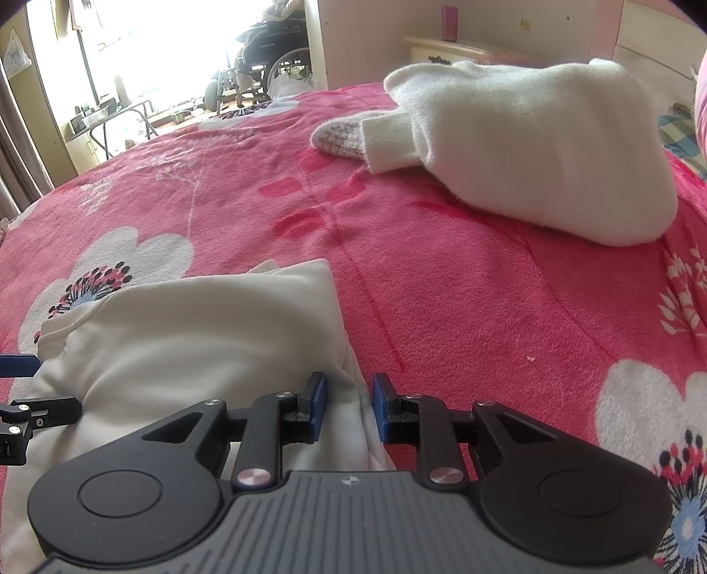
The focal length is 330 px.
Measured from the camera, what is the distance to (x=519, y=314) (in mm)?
194

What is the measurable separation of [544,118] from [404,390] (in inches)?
9.56

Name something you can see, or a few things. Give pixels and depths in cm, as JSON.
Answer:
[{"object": "fluffy white garment", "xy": [530, 146], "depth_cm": 22.1}, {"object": "wheelchair", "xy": [261, 58], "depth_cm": 153.3}]

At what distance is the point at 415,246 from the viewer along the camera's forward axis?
0.243 metres

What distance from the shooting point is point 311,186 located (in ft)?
1.059

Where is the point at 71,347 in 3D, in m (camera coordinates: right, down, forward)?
(-0.179, 0.028, 0.156)

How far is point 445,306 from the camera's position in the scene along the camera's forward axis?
20.4 centimetres

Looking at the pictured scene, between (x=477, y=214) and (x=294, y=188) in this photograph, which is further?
(x=294, y=188)

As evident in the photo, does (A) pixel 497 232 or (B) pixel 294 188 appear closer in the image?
(A) pixel 497 232

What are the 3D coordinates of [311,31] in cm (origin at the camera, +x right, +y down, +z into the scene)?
(-20.1, -139.2, 126.7)

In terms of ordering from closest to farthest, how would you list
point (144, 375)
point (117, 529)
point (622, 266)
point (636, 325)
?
point (117, 529)
point (144, 375)
point (636, 325)
point (622, 266)

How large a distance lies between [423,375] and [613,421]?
12.3cm

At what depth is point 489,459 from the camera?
0.067 meters

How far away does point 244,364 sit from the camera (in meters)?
0.138

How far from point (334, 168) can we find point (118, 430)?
32.0 cm

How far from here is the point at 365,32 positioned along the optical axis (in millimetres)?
1182

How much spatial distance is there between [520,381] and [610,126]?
0.806 feet

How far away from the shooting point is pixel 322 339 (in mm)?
142
